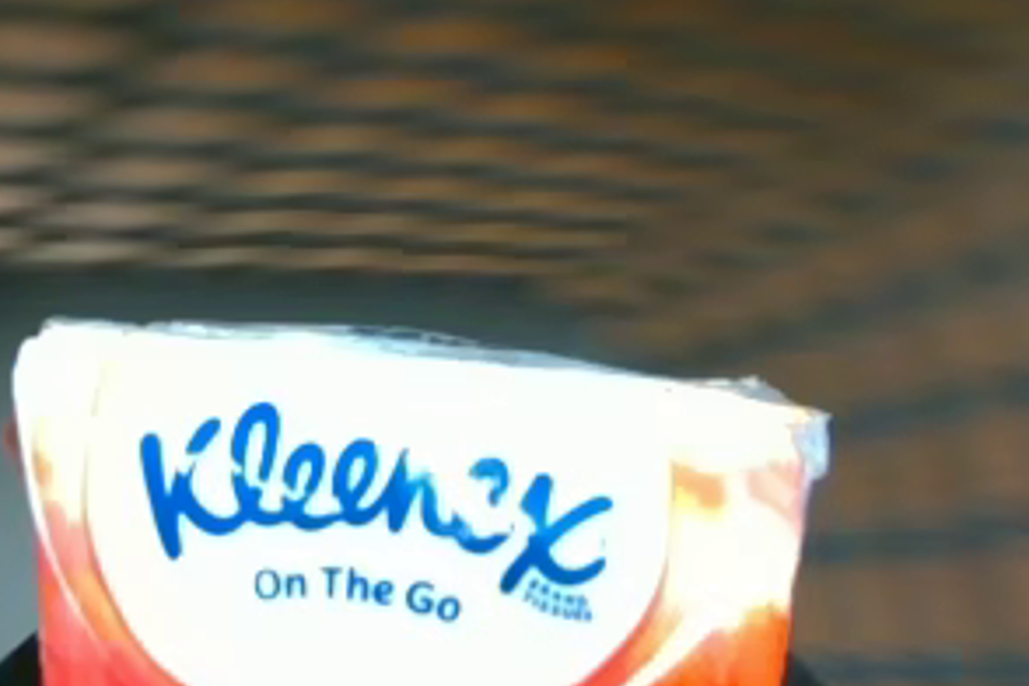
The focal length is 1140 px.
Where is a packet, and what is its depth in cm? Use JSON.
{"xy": [421, 547], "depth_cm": 6.9}
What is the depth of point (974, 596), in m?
0.304
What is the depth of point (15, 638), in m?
0.279
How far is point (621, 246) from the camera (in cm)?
36.0
